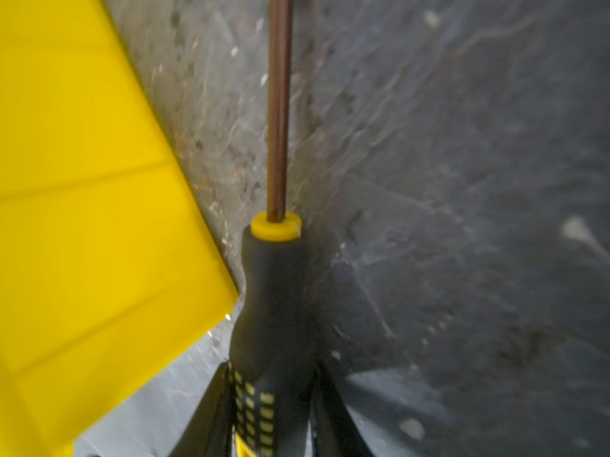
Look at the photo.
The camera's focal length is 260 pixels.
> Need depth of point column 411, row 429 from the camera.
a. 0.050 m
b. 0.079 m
b
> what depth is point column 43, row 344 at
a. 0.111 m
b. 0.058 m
b
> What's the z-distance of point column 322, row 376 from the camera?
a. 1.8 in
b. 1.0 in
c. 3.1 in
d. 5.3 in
c
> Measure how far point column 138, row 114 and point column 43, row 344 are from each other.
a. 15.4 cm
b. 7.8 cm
b
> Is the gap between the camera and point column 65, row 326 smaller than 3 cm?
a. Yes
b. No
b
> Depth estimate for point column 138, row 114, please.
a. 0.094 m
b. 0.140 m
a
